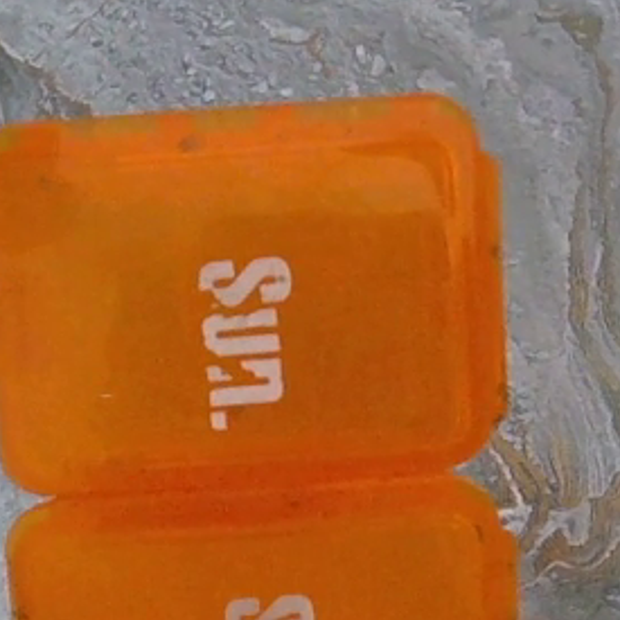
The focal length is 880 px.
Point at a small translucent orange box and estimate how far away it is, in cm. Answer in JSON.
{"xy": [224, 294], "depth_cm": 6.6}
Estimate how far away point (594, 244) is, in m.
0.182
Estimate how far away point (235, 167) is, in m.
0.066
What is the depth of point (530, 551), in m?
0.176
